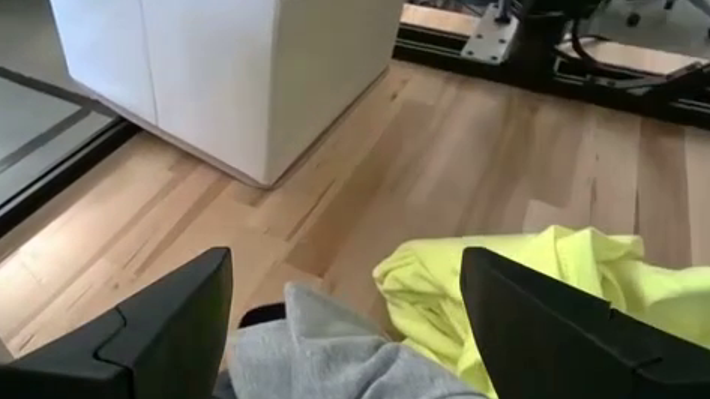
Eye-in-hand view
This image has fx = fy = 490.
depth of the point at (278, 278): 39.1 centimeters
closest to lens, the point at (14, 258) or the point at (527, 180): the point at (14, 258)
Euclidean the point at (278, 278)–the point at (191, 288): 31.9 centimeters
